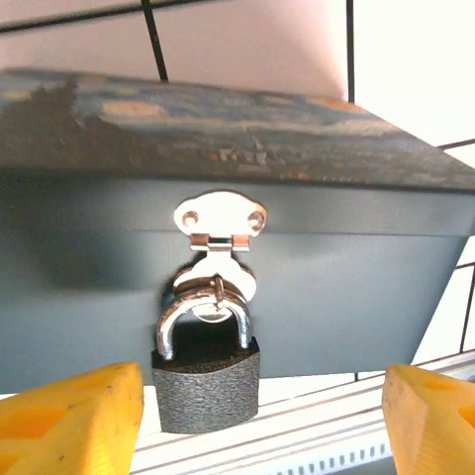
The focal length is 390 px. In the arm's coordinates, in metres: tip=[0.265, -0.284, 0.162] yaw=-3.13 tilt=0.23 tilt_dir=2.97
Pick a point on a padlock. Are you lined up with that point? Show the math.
Padlock: at (206, 378)
Spot straight below the gripper: (244, 323)
Error right in the picture: about -0.012 m
Error up in the picture: about -0.012 m
Picture right, in the arm's axes = (cos(yaw), sin(yaw)) = (cos(-3.13), sin(-3.13)) = (-1.000, -0.012)
Picture up, in the arm's axes = (-sin(yaw), cos(yaw)) = (0.012, -1.000)
Move = error right * picture right + error up * picture up = -0.012 * (-1.000, -0.012) + (-0.012) * (0.012, -1.000) = (0.012, 0.012) m
New position = tip + move = (0.265, -0.284) + (0.012, 0.012) = (0.277, -0.272) m
Distance to move = sqrt(0.012^2 + 0.012^2) = 0.017 m
Lined up (within 0.02 m)? 0.017 < 0.02, so yes
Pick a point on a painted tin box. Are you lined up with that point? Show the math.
Painted tin box: at (70, 168)
Spot straight below the gripper: (244, 323)
Error right in the picture: about -0.037 m
Error up in the picture: about 0.047 m
Picture right, in the arm's axes = (cos(yaw), sin(yaw)) = (cos(-3.13), sin(-3.13)) = (-1.000, -0.012)
Picture up, in the arm's axes = (-sin(yaw), cos(yaw)) = (0.012, -1.000)
Move = error right * picture right + error up * picture up = -0.037 * (-1.000, -0.012) + 0.047 * (0.012, -1.000) = (0.038, -0.047) m
New position = tip + move = (0.265, -0.284) + (0.038, -0.047) = (0.303, -0.331) m
Distance to move = sqrt(0.038^2 + (-0.047)^2) = 0.060 m
Lined up (within 0.02 m)? 0.060 >= 0.02, so no
